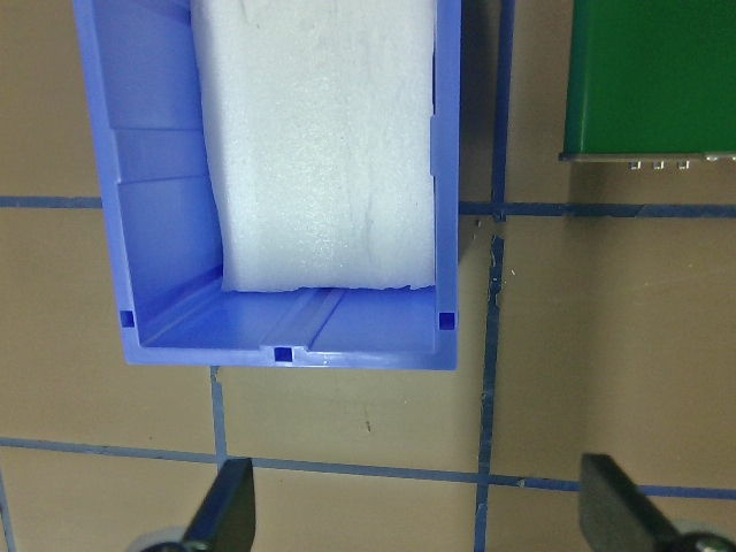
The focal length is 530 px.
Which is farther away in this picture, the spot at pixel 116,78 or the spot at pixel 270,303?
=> the spot at pixel 270,303
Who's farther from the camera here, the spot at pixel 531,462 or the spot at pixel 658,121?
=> the spot at pixel 531,462
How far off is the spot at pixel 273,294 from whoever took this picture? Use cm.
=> 41 cm
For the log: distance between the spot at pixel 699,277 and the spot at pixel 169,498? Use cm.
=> 51 cm
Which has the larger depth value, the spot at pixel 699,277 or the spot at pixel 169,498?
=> the spot at pixel 169,498
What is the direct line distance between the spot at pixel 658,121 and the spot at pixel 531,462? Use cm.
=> 29 cm
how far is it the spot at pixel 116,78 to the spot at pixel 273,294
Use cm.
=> 18 cm
